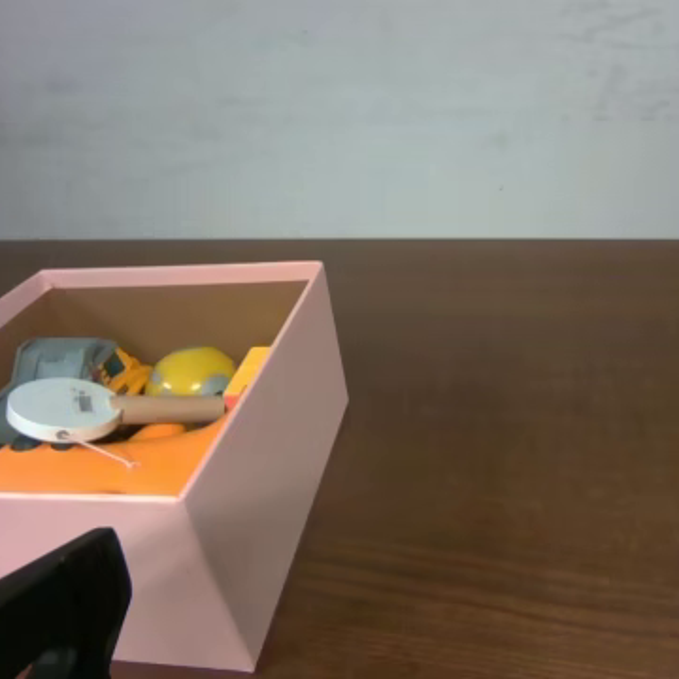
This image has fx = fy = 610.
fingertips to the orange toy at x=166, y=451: 23 cm
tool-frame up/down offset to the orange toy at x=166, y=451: down 10 cm
